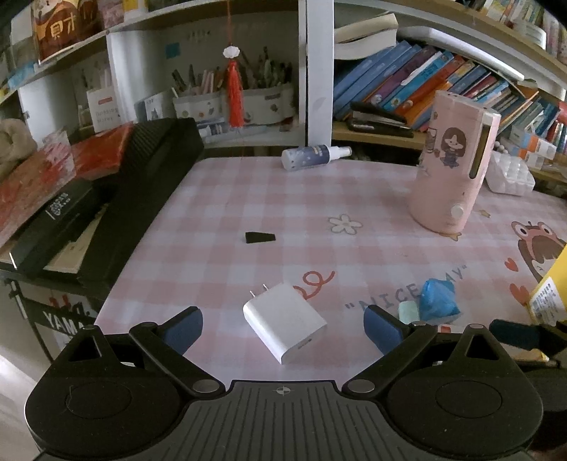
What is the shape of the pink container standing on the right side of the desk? The pink container is roughly cylindrical.
distance camera the point at <142, 199>
Report lengths in cm. A rough figure will do. Use a full sentence. The depth of the point at <142, 199> is 31 cm.
Which of the two, the white charger at <285, 328> or the point at <314, 158>, is further from the camera? Use a full sentence. Of the white charger at <285, 328> and the point at <314, 158>, the more remote from the camera is the point at <314, 158>.
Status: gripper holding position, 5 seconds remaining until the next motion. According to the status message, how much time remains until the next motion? The status message states that 5 seconds remain until the next motion.
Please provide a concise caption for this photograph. A black gripper faces a cluttered desk with a patterned pink surface, beneath shelves of books and stationery.
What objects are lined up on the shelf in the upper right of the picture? They are books, most of them leaning to one side.
